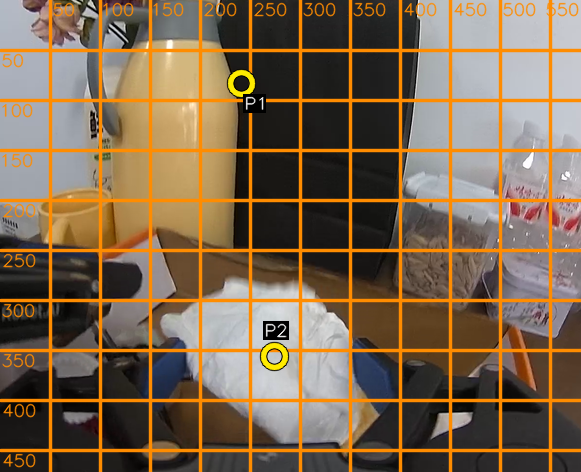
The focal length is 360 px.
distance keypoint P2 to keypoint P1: 15.0 inches.
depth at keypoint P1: 16.6 inches.
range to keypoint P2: 5.0 inches.
